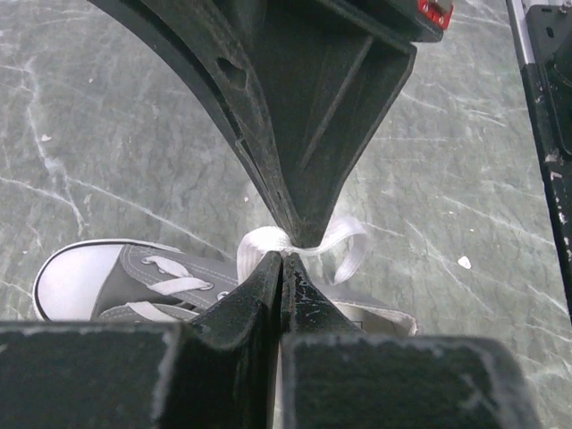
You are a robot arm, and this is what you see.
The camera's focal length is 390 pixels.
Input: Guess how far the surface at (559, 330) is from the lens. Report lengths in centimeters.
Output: 26.4 cm
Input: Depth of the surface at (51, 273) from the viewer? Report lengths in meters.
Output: 0.260 m
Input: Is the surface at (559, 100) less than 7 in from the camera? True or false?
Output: False
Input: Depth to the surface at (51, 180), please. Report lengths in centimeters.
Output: 34.5 cm
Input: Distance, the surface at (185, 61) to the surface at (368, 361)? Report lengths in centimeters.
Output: 9.9 cm
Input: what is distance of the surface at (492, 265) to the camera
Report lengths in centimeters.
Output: 28.8 cm
